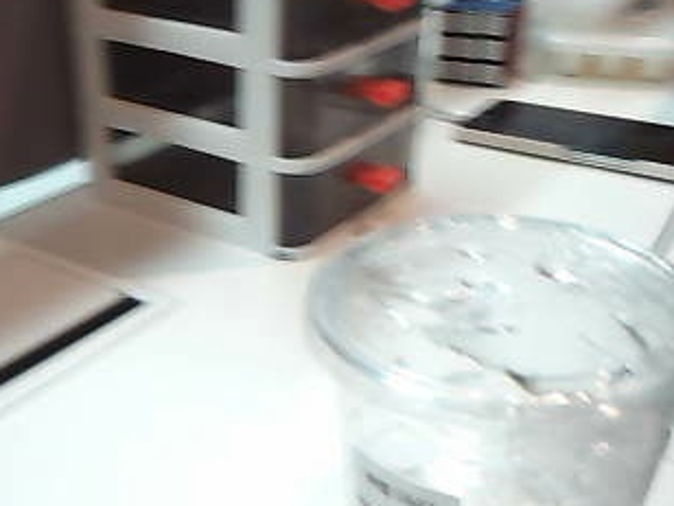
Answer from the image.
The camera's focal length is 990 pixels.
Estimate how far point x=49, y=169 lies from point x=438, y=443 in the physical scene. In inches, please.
Roughly 17 in in a straight line.
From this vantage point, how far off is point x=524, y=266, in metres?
0.24 m.
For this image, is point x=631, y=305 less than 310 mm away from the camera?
yes
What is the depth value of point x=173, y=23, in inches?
The depth is 20 in.
